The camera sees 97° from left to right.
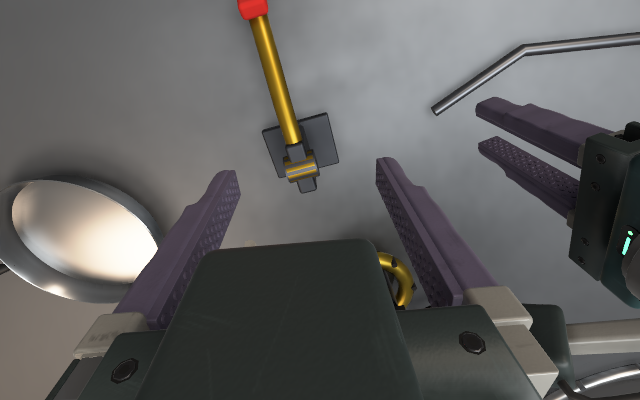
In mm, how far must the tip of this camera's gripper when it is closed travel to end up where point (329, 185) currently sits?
311

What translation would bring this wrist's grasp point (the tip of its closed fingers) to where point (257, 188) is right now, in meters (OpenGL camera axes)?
(-0.096, 0.005, -0.305)

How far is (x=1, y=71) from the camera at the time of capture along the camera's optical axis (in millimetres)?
367

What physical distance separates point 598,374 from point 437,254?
1.183 metres

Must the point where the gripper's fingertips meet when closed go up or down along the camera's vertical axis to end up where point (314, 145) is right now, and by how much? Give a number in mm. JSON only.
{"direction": "up", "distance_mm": 68}

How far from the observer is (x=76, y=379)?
63 mm

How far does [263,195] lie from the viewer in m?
0.481

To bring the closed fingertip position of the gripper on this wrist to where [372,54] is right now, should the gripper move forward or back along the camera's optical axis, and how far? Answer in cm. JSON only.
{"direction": "forward", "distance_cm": 21.2}

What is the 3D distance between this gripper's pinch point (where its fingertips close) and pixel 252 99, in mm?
280

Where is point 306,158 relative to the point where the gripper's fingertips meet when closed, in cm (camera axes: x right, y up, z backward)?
(-0.9, 3.8, -18.7)

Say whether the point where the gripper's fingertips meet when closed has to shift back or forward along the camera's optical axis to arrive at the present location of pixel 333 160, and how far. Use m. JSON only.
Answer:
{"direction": "forward", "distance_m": 0.274}

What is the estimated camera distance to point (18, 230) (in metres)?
0.484

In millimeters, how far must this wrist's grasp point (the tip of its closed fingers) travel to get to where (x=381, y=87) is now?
291

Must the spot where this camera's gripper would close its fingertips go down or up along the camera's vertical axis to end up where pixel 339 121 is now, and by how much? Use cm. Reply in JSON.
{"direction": "up", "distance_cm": 10.3}

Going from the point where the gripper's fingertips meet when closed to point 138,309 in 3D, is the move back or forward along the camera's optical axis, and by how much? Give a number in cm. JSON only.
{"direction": "back", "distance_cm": 8.8}

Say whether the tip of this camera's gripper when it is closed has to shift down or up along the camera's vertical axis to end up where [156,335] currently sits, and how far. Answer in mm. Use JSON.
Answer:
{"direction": "down", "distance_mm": 43}

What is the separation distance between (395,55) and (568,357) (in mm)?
376

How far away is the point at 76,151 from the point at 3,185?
14.3 cm

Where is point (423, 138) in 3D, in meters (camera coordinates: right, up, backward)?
(0.161, 0.096, -0.444)

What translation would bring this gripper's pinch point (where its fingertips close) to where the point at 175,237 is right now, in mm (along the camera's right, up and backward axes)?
(-47, -28, 59)
